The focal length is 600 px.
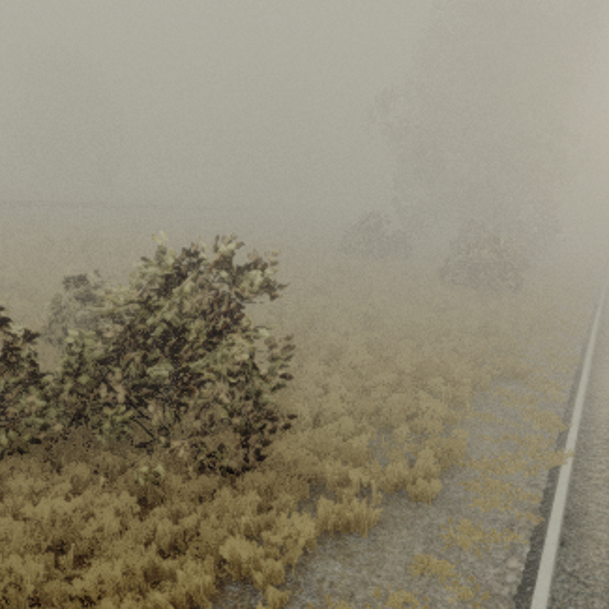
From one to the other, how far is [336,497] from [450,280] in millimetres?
24994

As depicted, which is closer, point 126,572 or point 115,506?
point 126,572

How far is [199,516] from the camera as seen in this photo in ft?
26.2

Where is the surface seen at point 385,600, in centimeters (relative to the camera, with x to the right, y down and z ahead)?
(98, 357, 673)

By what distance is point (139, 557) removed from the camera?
22.2 ft

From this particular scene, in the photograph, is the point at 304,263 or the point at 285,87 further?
the point at 285,87

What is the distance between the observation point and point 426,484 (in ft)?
30.0

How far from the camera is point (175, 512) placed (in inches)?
325

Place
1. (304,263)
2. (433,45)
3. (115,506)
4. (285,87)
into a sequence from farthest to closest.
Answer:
(285,87) > (433,45) > (304,263) > (115,506)

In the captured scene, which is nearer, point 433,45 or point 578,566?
point 578,566

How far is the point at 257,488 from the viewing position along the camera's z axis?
9.17 m

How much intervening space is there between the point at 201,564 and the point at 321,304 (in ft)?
50.0

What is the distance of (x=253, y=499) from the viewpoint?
8313 millimetres

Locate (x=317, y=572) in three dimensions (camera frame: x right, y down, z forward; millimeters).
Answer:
(174, 3409, 7183)

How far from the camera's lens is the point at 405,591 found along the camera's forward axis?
6956mm

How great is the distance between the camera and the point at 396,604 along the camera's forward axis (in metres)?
6.57

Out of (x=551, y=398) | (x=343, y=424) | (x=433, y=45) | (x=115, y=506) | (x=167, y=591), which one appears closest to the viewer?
(x=167, y=591)

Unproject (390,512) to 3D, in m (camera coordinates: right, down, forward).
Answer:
(1.34, 3.21, 8.78)
